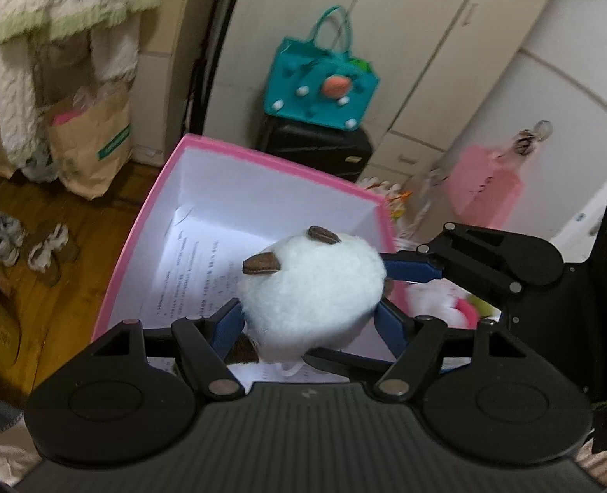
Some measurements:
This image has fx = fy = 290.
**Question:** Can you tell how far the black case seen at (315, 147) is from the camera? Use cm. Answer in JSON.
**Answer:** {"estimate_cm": 83.7}

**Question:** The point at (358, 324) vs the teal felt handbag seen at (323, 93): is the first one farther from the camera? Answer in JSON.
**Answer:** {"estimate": false}

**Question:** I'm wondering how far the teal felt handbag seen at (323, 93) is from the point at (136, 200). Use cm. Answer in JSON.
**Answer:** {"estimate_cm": 79.8}

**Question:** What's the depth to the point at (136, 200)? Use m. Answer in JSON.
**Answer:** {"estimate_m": 0.993}

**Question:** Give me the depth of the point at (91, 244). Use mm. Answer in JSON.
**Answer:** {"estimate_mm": 878}

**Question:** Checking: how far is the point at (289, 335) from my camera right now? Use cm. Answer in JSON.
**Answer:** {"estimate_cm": 13.4}

